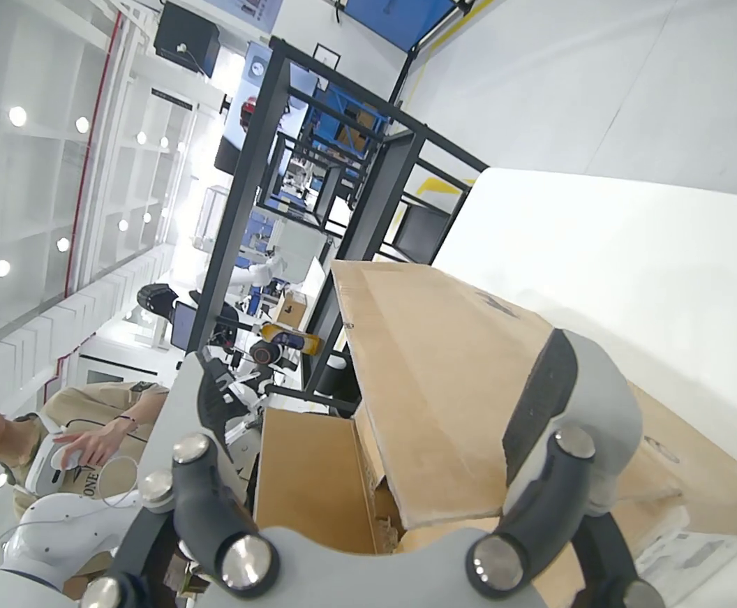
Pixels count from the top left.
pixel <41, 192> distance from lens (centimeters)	413.4
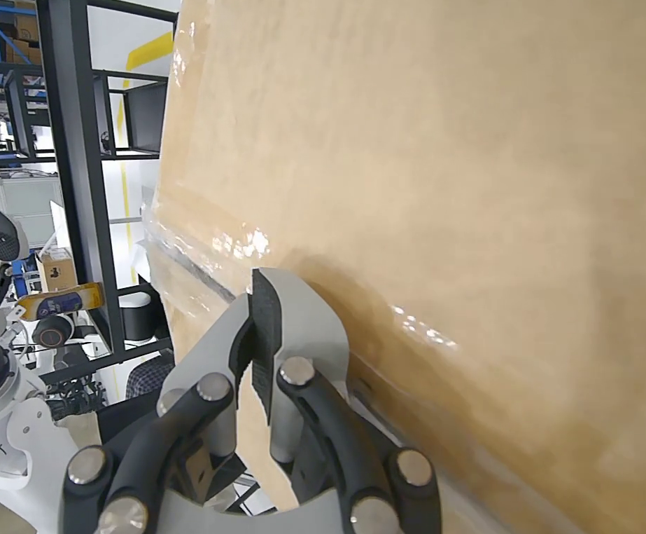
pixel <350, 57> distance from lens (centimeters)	10.2
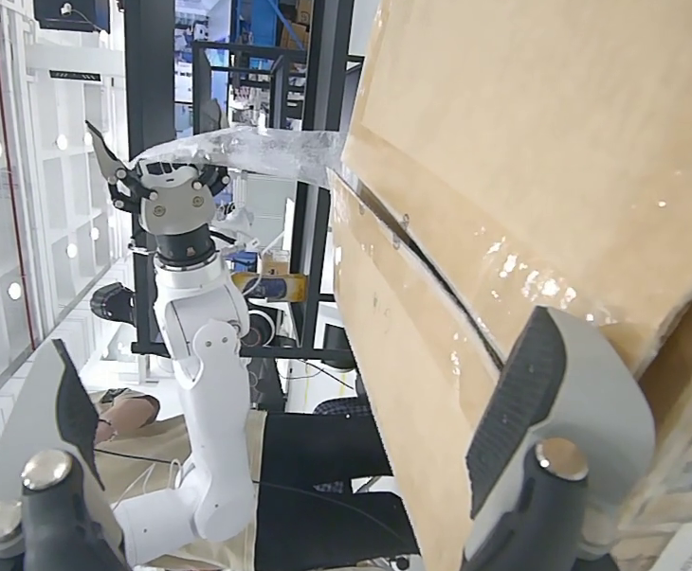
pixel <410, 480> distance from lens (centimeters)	21.2
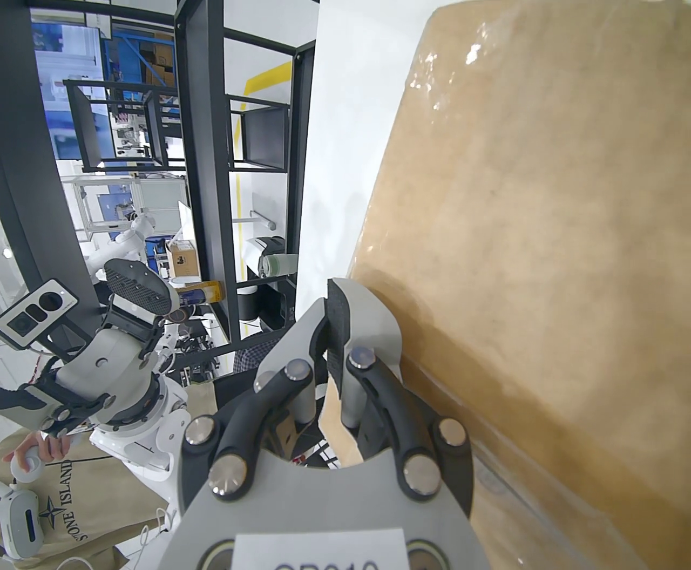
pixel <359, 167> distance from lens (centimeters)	34.9
